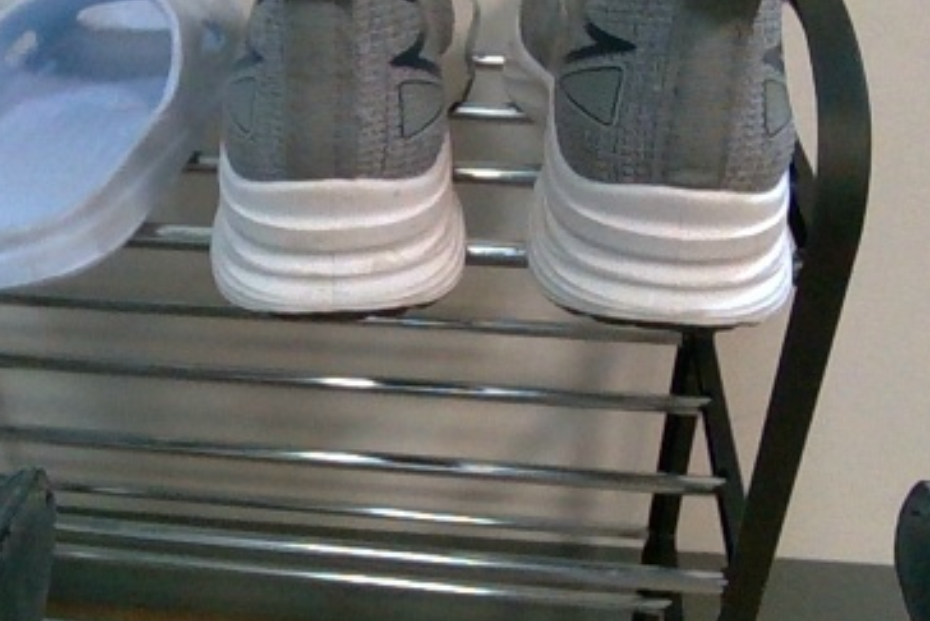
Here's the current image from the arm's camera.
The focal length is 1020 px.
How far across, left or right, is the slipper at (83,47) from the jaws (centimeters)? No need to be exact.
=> left 14
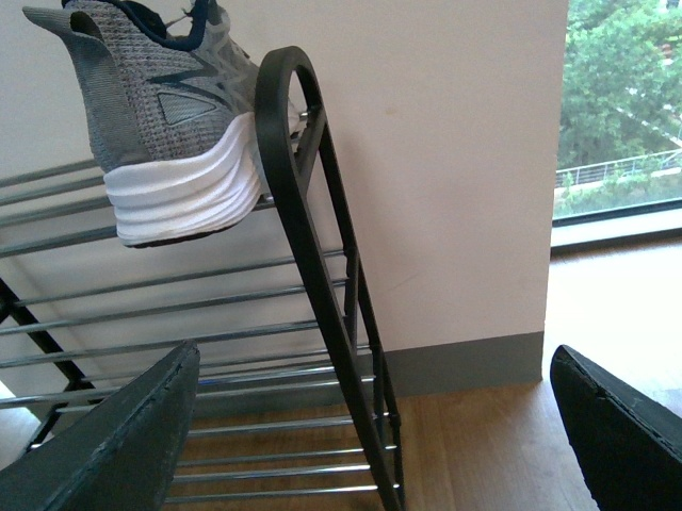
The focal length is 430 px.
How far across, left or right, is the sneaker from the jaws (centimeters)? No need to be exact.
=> left 10
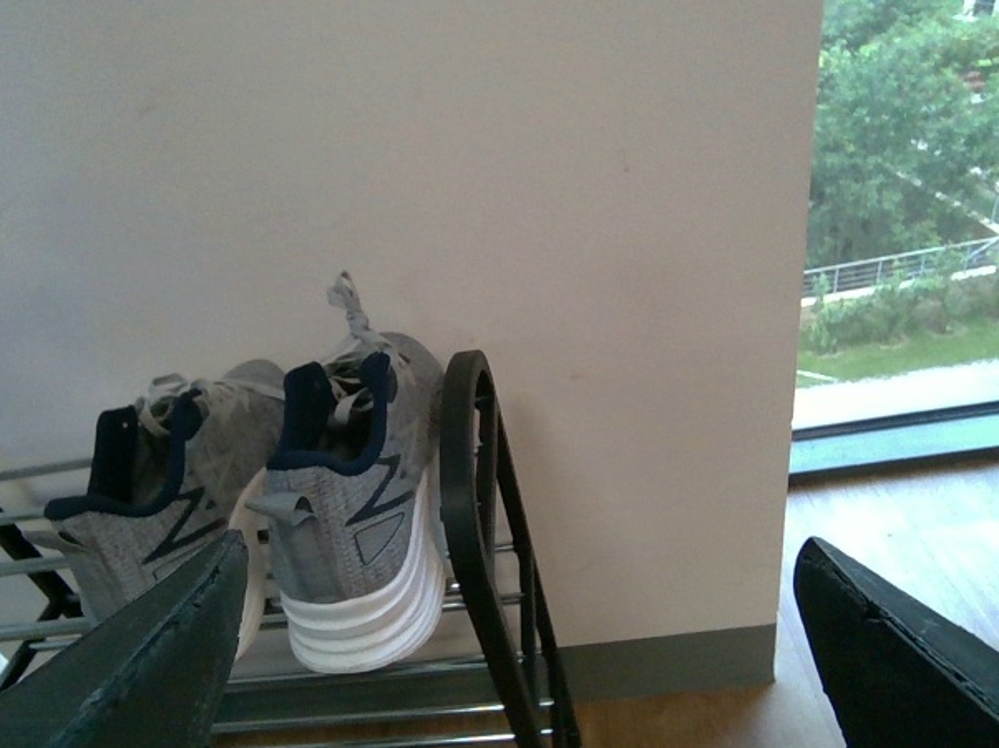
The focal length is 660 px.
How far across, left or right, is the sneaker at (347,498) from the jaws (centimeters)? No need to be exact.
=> left 6
